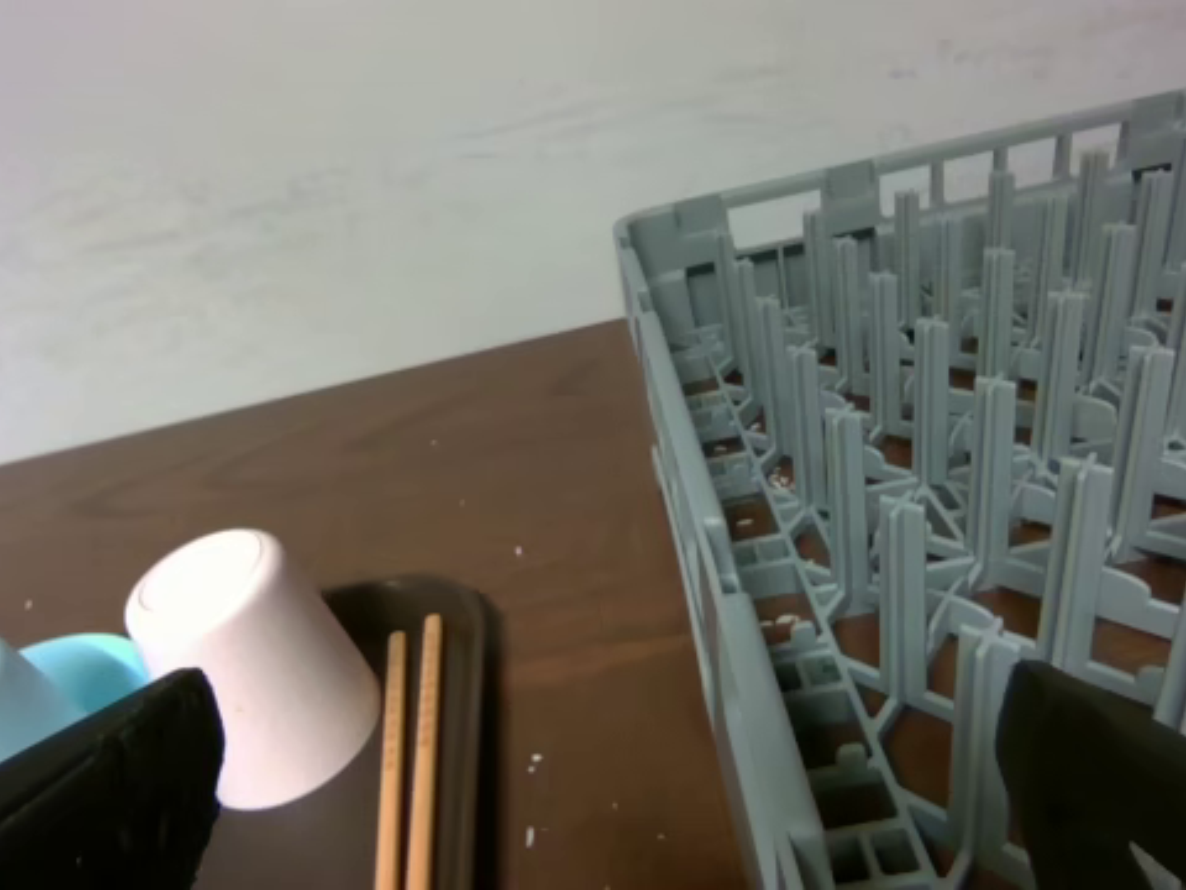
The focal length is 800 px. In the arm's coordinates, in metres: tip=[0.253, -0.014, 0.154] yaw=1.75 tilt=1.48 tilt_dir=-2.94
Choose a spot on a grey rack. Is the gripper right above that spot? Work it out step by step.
Grey rack: at (1155, 283)
Going straight down, the gripper lands: below the picture
Error right in the picture ≈ 0.254 m
Error up in the picture ≈ 0.313 m
Picture right, in the arm's axes = (cos(yaw), sin(yaw)) = (cos(1.75), sin(1.75)) = (-0.178, 0.984)
Picture up, in the arm's axes = (-sin(yaw), cos(yaw)) = (-0.984, -0.178)
Move = error right × picture right + error up × picture up = 0.254 × (-0.178, 0.984) + 0.313 × (-0.984, -0.178) = (-0.353, 0.194) m
Goal = tip + move = (0.253, -0.014) + (-0.353, 0.194) = (-0.100, 0.180) m
Distance to move = √((-0.353)² + 0.194²) = 0.403 m
Lined up (within 0.02 m)? 0.403 ≥ 0.02, so no
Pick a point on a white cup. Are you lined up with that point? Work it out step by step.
White cup: at (228, 614)
Going straight down, the gripper lands: below the picture
Error right in the picture ≈ -0.143 m
Error up in the picture ≈ 0.136 m
Picture right, in the arm's axes = (cos(yaw), sin(yaw)) = (cos(1.75), sin(1.75)) = (-0.178, 0.984)
Picture up, in the arm's axes = (-sin(yaw), cos(yaw)) = (-0.984, -0.178)
Move = error right × picture right + error up × picture up = -0.143 × (-0.178, 0.984) + 0.136 × (-0.984, -0.178) = (-0.108, -0.165) m
Goal = tip + move = (0.253, -0.014) + (-0.108, -0.165) = (0.145, -0.179) m
Distance to move = √((-0.108)² + (-0.165)²) = 0.197 m
Lined up (within 0.02 m)? 0.197 ≥ 0.02, so no
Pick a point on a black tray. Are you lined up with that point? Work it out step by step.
Black tray: at (297, 844)
Going straight down, the gripper lands: below the picture
Error right in the picture ≈ -0.144 m
Error up in the picture ≈ 0.105 m
Picture right, in the arm's axes = (cos(yaw), sin(yaw)) = (cos(1.75), sin(1.75)) = (-0.178, 0.984)
Picture up, in the arm's axes = (-sin(yaw), cos(yaw)) = (-0.984, -0.178)
Move = error right × picture right + error up × picture up = -0.144 × (-0.178, 0.984) + 0.105 × (-0.984, -0.178) = (-0.078, -0.160) m
Goal = tip + move = (0.253, -0.014) + (-0.078, -0.160) = (0.175, -0.174) m
Distance to move = √((-0.078)² + (-0.160)²) = 0.178 m
Lined up (within 0.02 m)? 0.178 ≥ 0.02, so no
